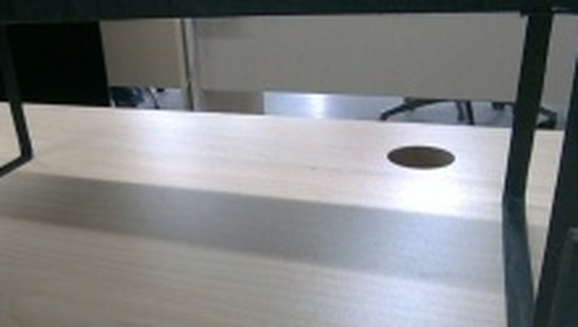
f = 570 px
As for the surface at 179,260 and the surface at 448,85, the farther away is the surface at 448,85.
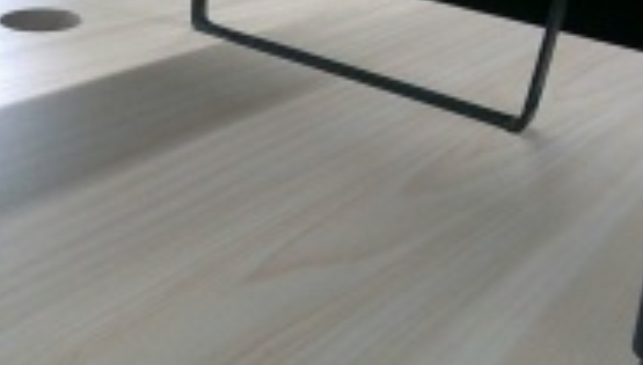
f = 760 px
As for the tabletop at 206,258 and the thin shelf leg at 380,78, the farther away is the thin shelf leg.
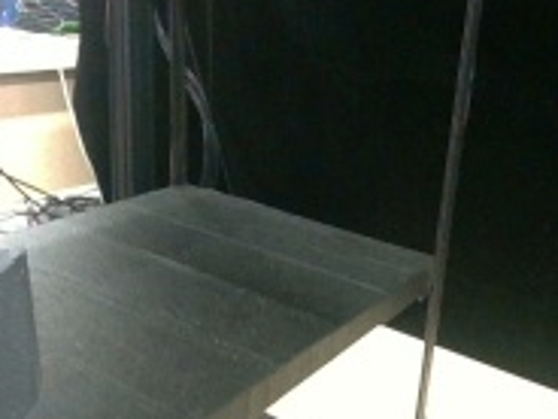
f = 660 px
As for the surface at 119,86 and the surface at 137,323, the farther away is the surface at 119,86.
